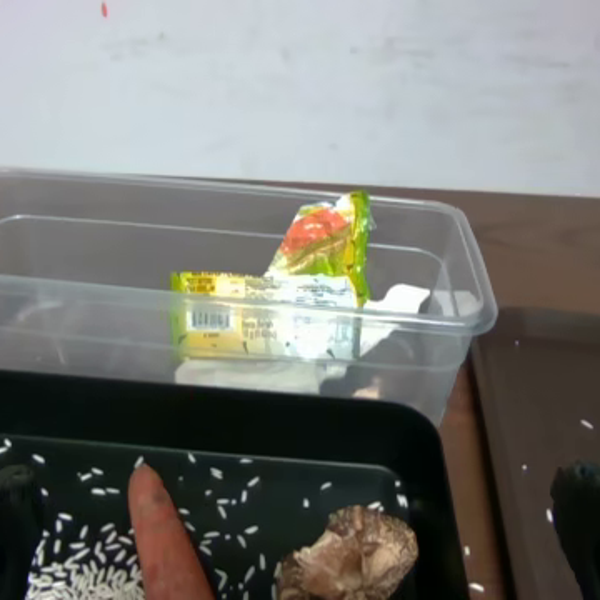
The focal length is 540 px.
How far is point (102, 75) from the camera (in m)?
0.55
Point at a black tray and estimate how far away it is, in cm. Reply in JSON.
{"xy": [94, 424], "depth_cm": 29.0}
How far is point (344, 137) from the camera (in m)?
0.58
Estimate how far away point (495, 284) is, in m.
0.46
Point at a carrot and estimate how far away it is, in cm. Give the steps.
Location: (157, 555)
Edges: (136, 545), (184, 529)
Size in the image = √((184 - 136)² + (545 - 529)²) = 51 px
Actual size ≈ 2.1 cm
Distance from the camera = focal length · actual size / size in the image = 540 · 2.1 / 51 = 22.2 cm
